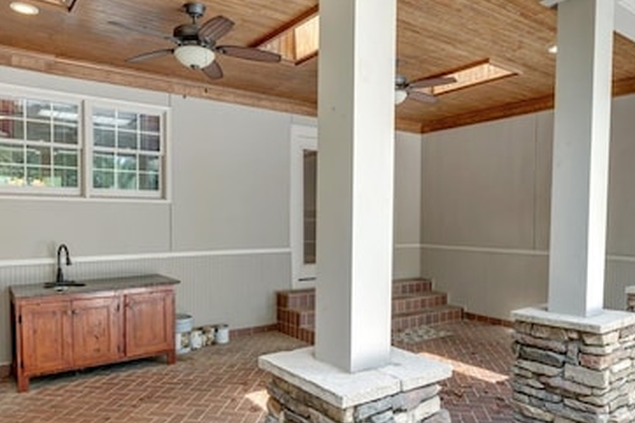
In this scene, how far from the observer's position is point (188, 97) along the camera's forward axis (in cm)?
584

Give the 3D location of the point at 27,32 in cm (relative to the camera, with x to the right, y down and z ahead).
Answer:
(-265, -162, 424)

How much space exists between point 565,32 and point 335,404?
2.61 m

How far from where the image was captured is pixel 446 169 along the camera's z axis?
8006mm

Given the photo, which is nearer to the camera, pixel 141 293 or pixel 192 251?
pixel 141 293

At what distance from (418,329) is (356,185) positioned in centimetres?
553

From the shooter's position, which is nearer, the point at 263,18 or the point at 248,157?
the point at 263,18

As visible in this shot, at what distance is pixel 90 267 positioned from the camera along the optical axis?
5.11 metres

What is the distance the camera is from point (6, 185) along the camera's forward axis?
186 inches

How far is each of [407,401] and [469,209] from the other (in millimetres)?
6363

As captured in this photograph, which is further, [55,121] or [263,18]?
[55,121]

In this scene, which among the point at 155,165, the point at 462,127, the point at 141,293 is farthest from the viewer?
the point at 462,127

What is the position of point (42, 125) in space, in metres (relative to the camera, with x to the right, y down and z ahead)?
(-2.97, -0.91, 4.96)

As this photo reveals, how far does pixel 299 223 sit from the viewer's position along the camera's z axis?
271 inches

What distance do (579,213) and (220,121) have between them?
15.0 feet

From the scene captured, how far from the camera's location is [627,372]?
2.73 meters

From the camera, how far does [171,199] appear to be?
18.8ft

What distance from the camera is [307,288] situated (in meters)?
6.92

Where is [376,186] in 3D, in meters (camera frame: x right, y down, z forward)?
(0.22, -0.09, 1.78)

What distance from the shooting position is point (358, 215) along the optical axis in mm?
1729

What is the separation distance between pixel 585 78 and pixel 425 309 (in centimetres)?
510

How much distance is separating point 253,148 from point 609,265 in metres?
4.95

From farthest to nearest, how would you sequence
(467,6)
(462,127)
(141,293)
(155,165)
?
(462,127) → (155,165) → (141,293) → (467,6)
